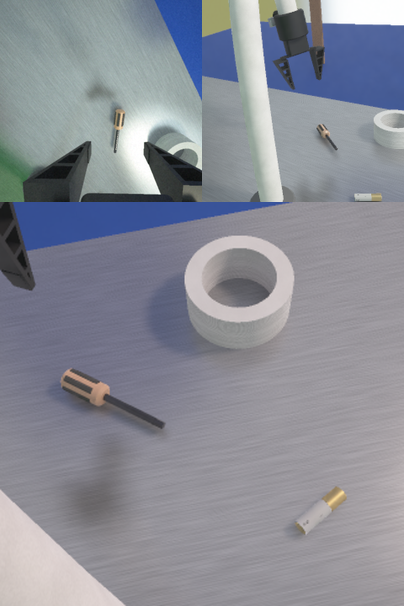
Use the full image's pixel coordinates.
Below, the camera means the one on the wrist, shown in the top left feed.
Comparing point <111, 60> with point <201, 75>, the nearer to the camera is point <111, 60>.
Looking through the camera, the screwdriver at <118, 125> is about 28 cm away.
Point <20, 179> and the screwdriver at <118, 125> are 30 cm apart.
